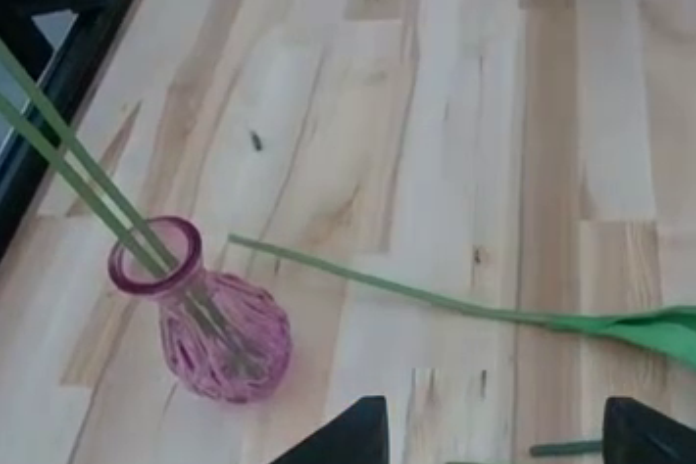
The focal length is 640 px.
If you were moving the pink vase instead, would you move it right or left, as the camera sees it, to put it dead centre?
right
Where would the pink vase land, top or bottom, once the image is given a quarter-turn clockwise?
top
